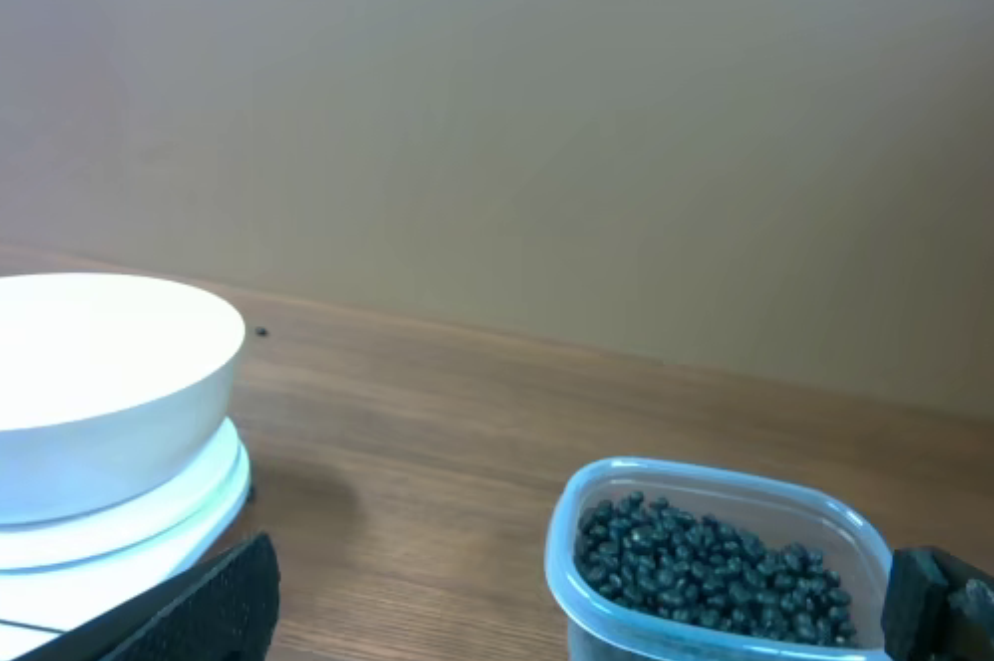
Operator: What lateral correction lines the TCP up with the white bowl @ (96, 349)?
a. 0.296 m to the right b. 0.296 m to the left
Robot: b
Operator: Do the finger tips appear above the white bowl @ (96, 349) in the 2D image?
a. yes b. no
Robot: b
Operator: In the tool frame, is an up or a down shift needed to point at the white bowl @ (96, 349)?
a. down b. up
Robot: a
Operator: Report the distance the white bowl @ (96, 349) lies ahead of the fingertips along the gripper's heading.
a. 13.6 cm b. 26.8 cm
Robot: b
